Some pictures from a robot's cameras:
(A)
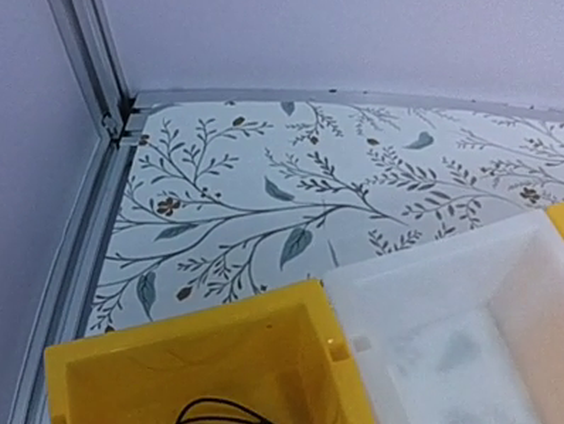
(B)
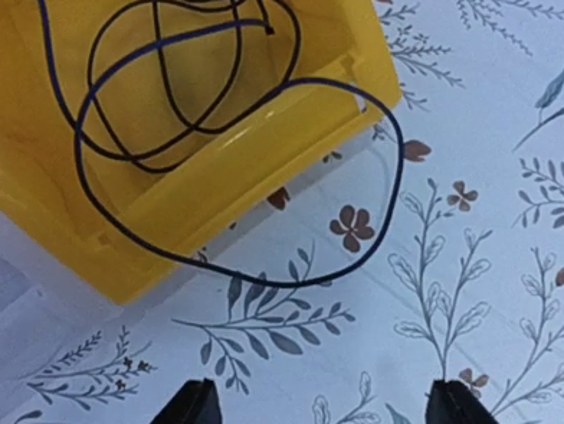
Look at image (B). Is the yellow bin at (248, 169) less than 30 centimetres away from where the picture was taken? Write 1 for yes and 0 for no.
1
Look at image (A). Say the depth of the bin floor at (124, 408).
It's roughly 21.5 centimetres from the lens.
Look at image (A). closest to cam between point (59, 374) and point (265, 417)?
The nearer one is point (59, 374).
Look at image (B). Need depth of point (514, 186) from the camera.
It's 18.4 centimetres away.
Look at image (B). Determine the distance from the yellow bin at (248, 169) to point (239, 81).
About 5.6 centimetres apart.
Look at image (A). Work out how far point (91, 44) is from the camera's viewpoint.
About 35.9 centimetres from the camera.
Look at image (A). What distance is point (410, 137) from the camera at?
I'd estimate 35.8 centimetres.
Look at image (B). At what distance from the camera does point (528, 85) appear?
Depth: 18.7 centimetres.
